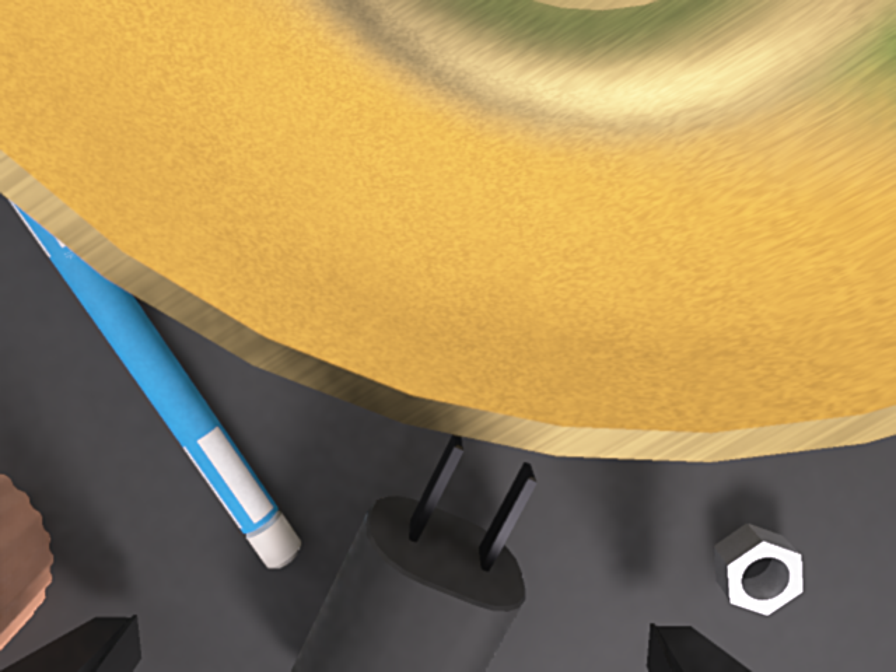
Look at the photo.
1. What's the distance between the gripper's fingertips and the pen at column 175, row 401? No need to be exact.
~0.06m.
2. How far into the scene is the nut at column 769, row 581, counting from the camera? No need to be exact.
~0.12m.
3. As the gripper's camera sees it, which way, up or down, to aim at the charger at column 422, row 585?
Up.
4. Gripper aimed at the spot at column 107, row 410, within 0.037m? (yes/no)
No.
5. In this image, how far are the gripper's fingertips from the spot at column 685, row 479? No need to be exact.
~0.06m.
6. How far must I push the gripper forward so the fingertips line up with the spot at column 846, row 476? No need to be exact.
~0.01m.
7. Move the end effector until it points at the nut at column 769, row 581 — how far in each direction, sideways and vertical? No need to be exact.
0.07m to the right, then 0.01m up.
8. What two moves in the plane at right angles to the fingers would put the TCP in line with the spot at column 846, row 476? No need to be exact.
0.08m to the right, then 0.03m up.
